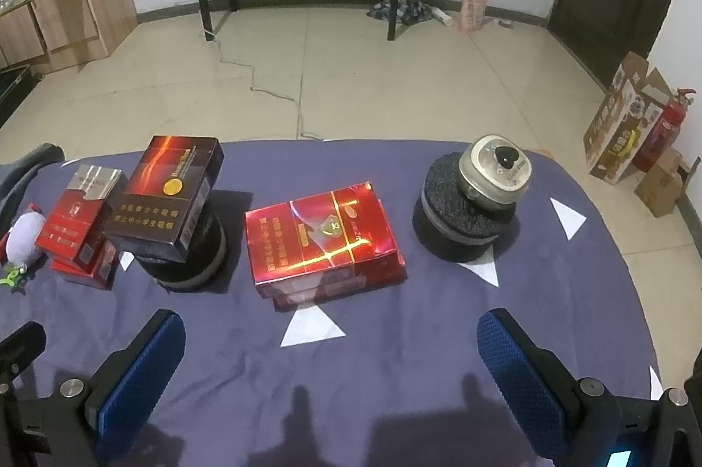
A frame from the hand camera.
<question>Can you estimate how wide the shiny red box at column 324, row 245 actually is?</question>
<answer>I'd estimate 9.4cm.</answer>
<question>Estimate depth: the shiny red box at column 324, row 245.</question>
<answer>That's 22.8cm.</answer>
